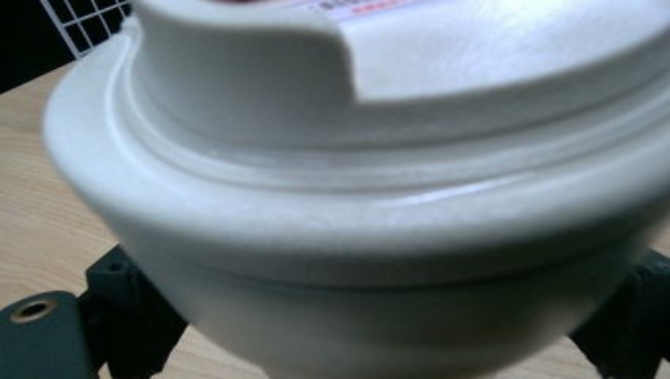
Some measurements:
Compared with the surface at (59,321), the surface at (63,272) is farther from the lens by 159 mm.
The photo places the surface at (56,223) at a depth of 249 mm.
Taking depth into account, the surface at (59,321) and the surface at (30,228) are 263 mm apart.
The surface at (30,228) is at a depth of 249 mm.
